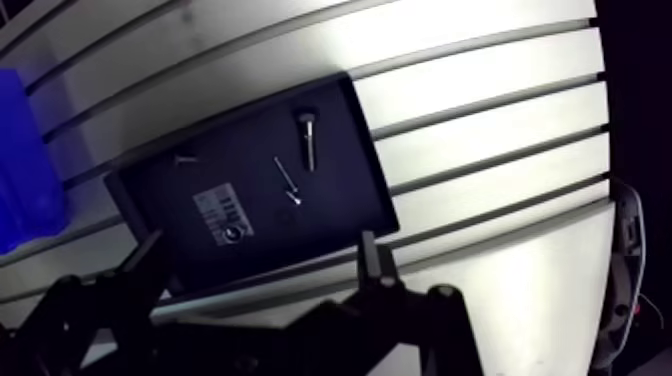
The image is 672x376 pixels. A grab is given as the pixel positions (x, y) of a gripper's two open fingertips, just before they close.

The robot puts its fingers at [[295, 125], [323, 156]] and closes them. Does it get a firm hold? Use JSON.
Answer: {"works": false, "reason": "slips"}

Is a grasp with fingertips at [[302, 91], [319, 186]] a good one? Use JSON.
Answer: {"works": false, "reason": "blocked"}

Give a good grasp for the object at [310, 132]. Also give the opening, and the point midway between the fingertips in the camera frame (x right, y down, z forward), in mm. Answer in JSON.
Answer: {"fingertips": [[288, 141], [331, 141]], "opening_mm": 32, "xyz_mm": [-17, -42, 283]}

